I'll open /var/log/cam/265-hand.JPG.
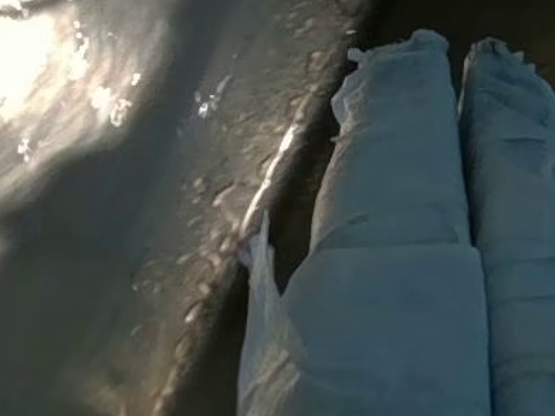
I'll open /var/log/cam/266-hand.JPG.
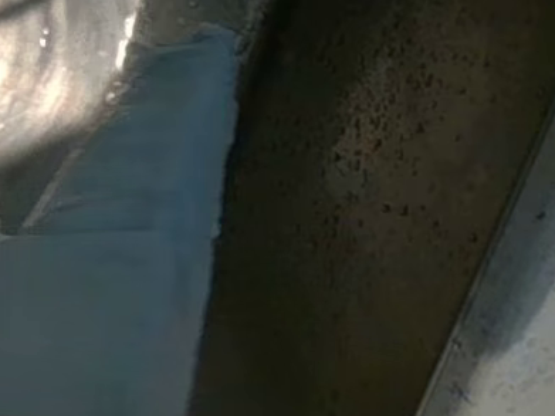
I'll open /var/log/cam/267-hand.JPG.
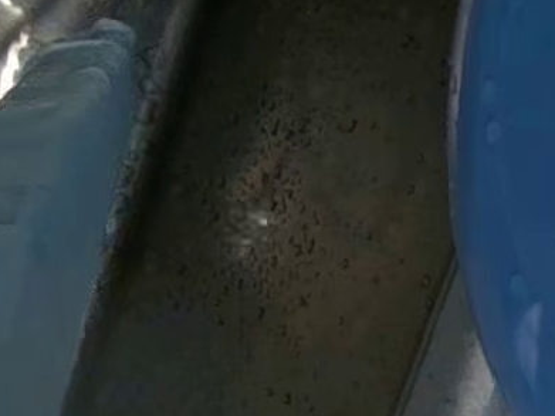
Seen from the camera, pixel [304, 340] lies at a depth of 24.0 centimeters.
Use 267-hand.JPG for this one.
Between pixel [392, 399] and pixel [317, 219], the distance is 6.5 centimeters.
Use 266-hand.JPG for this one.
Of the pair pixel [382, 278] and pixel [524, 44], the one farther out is pixel [382, 278].
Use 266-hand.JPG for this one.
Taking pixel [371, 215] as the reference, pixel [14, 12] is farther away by 9.0 centimeters.
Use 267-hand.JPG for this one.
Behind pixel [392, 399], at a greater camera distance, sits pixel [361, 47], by 4.2 centimeters.
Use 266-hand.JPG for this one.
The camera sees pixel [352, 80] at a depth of 32.1 centimeters.
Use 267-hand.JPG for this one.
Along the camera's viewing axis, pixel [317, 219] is 24.9 centimeters out.
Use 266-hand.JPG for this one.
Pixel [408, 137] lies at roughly 27.7 centimeters from the camera.
